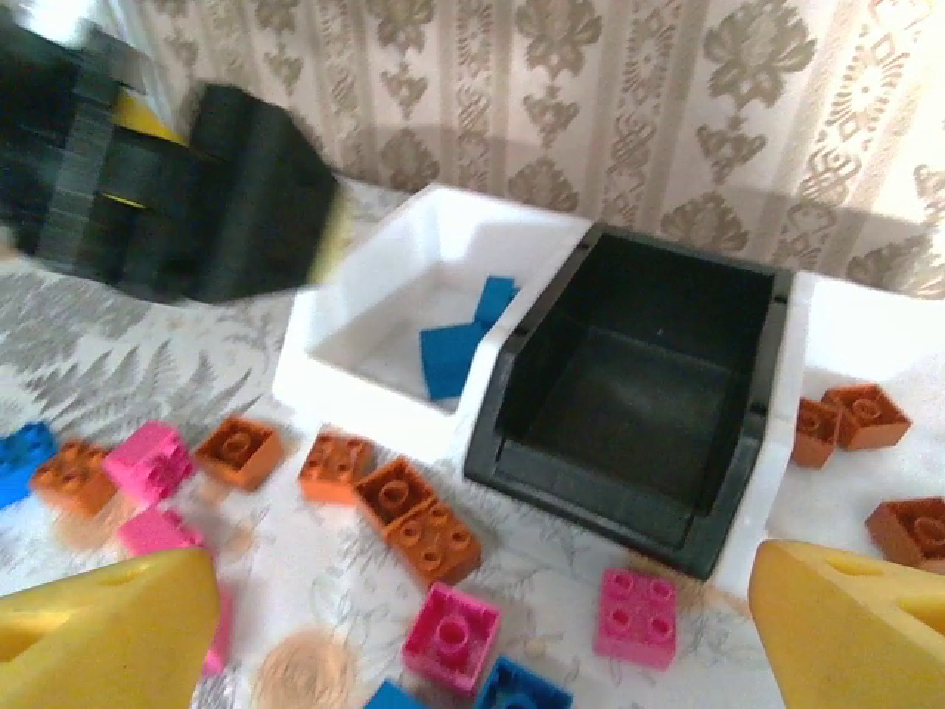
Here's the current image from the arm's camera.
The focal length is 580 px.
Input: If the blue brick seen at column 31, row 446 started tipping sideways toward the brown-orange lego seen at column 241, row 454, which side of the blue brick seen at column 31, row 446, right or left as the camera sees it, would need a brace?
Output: right
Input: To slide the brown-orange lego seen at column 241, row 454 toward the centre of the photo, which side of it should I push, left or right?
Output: left
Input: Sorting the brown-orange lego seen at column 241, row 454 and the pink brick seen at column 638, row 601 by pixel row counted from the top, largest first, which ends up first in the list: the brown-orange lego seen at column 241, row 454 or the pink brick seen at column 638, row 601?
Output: the pink brick
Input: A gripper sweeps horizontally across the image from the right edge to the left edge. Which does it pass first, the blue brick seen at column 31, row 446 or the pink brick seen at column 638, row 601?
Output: the pink brick
